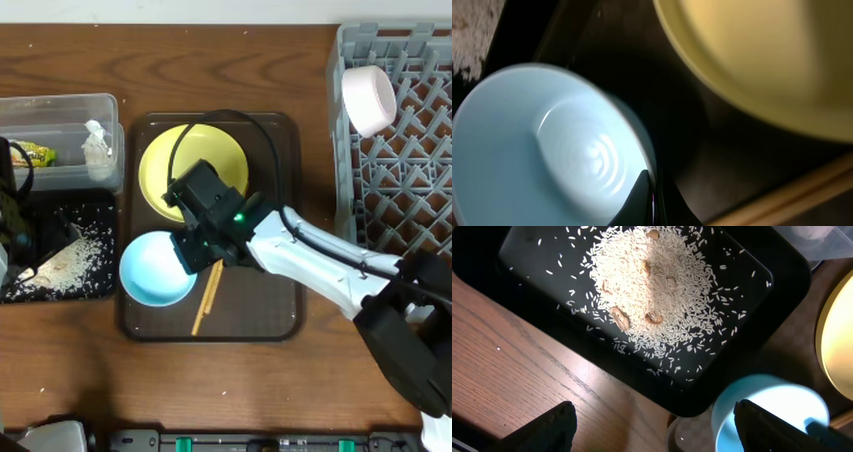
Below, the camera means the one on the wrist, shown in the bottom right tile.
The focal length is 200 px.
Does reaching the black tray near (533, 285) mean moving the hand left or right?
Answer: left
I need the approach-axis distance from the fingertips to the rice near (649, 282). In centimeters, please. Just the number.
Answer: 14.3
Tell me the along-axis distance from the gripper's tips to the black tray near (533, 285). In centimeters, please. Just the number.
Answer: 14.1
